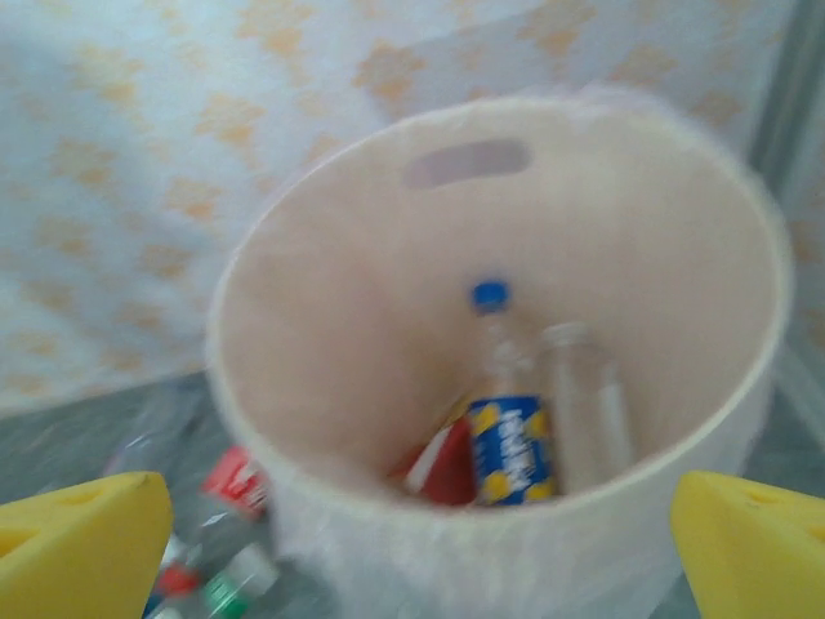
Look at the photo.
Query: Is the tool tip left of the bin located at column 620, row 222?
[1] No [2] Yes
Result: 2
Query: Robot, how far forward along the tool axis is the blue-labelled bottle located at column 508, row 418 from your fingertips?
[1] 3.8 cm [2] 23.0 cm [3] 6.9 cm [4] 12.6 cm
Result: 2
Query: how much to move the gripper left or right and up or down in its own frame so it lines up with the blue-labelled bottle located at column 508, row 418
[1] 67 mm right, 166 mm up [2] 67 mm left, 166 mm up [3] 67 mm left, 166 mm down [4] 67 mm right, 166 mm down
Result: 4
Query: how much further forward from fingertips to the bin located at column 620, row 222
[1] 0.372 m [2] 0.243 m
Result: 2
